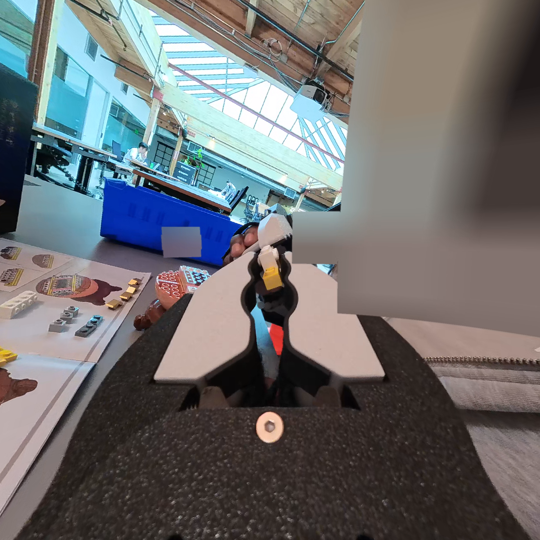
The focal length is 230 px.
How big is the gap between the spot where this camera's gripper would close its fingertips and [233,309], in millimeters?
64

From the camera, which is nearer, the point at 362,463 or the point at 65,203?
the point at 362,463

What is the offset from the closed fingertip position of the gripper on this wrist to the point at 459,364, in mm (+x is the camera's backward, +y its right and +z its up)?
(-42, 156, -87)

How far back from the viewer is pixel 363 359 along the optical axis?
68mm

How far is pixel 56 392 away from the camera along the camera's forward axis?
138 mm

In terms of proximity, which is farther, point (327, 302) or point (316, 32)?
point (316, 32)

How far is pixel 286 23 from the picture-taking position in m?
3.228

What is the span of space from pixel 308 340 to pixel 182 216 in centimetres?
42.8

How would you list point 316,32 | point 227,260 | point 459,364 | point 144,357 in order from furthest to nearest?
point 316,32, point 227,260, point 459,364, point 144,357

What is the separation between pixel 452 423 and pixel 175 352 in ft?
0.246

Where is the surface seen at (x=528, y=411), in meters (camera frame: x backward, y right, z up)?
(-0.143, 0.163, -0.089)

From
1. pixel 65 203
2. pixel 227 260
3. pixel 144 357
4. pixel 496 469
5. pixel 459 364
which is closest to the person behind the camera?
pixel 144 357

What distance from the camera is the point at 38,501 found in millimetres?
99

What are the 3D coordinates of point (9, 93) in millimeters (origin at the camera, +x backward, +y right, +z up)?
(-244, -280, 190)

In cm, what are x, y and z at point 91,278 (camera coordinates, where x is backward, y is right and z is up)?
(-28.1, -22.1, -1.0)

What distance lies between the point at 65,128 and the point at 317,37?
16.040 feet

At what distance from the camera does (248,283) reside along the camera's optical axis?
100mm

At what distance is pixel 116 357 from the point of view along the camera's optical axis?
7.36 inches

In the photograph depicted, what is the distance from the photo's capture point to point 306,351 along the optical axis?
0.070 m

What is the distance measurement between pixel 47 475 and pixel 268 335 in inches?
9.06

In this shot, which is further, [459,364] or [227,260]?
[227,260]

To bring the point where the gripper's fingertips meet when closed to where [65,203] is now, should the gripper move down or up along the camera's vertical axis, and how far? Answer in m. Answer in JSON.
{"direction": "up", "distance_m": 0.153}

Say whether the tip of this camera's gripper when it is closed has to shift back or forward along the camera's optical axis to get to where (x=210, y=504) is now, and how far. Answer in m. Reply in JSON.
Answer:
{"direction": "back", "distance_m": 0.104}

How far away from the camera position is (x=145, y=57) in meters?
4.650

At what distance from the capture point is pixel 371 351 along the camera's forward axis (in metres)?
0.070

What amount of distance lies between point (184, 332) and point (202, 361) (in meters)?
0.014

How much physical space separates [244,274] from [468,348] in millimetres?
205
